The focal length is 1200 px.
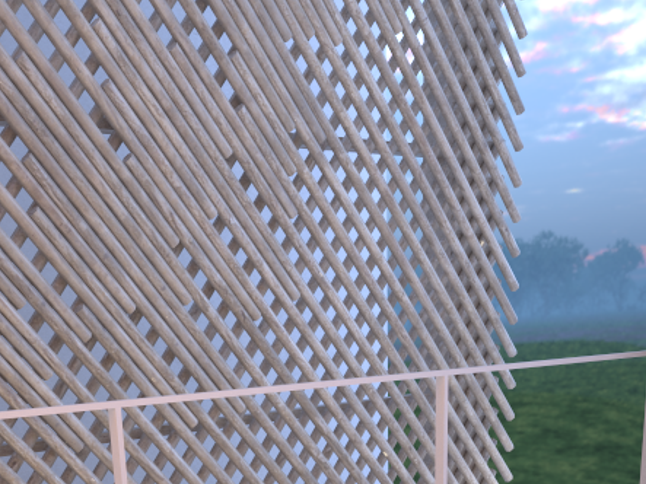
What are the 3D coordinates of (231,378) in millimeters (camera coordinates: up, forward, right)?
(-359, 3769, -264)

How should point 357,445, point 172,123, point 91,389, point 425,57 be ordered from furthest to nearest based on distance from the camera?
point 425,57, point 357,445, point 172,123, point 91,389

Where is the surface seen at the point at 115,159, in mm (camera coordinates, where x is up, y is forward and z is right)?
(199, 3524, -537)

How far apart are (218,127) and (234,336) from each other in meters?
0.53

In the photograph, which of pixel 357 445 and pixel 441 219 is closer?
pixel 357 445

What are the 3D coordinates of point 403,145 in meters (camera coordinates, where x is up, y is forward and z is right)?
(0.27, 4.40, 0.25)

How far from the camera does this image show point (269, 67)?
3968 millimetres

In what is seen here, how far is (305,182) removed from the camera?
4.07 meters

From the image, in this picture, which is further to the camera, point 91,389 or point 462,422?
point 462,422

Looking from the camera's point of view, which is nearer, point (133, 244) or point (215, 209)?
point (133, 244)

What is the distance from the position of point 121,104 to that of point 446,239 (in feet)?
4.71

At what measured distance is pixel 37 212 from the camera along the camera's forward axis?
131 inches

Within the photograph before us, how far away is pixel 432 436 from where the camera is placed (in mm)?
4562

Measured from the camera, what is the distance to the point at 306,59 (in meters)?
4.11

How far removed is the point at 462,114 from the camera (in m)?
4.67

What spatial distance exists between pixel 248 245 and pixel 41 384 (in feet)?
2.76

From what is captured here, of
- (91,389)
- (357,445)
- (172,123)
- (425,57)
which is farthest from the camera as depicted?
(425,57)

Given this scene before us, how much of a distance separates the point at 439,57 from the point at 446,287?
704 mm

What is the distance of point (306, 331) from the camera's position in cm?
402

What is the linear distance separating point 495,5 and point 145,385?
1.93 meters

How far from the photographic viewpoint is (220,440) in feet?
12.2

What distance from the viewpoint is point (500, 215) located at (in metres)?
4.78

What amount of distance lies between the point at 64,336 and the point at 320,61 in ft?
4.23
